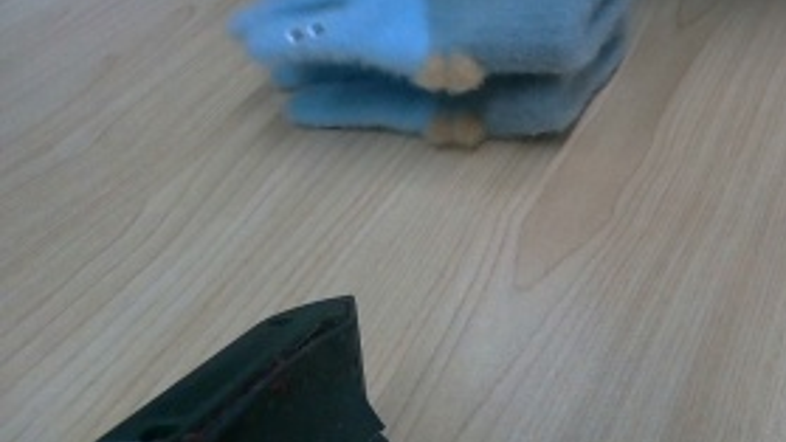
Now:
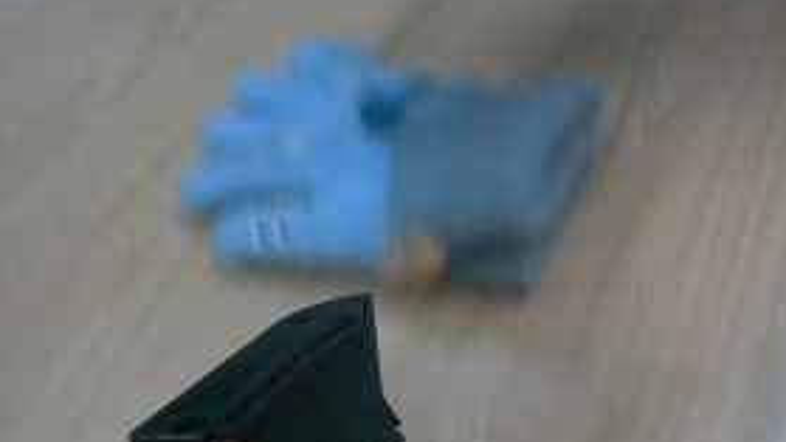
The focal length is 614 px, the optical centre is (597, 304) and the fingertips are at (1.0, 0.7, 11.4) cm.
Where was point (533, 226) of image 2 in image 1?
[575, 61]
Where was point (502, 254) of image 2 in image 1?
[541, 89]
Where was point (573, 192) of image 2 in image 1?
[611, 45]
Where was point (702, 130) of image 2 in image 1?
[730, 23]
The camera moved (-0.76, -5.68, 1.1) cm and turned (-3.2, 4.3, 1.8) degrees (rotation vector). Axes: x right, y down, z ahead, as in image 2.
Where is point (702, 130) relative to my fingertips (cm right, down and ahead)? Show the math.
Same point in image 1: (730, 23)
Lens distortion: small
Without the rotation = (730, 23) rotated by (3.2, -4.3, -1.8) degrees = (676, -19)
Shift in y = -19 − 130 = -149 px
Pixels from centre = -19 − 304 = -323 px
Depth = (focal length × move down − pixels from centre × move ahead) ÷ shift = (614 × (-5.68) − (-323) × 1.1) ÷ (-149) = (-3487.52 − (-355.3)) ÷ (-149) = -3132.22 ÷ (-149) = 21.0 cm
Right of the camera = (x − centre x) × depth ÷ focal length = (702 − 597) × 21.0 ÷ 614 = 3.6 cm
Down from the camera = (y − centre y) × depth ÷ focal length = (130 − 304) × 21.0 ÷ 614 = -6.0 cm
Offset = (right, down, depth) − fingertips = (3.6, -6.0, 21.0) − (1.0, 0.7, 11.4) = (2.6, -6.7, 9.6) cm
Is that point where the fingertips would close? no
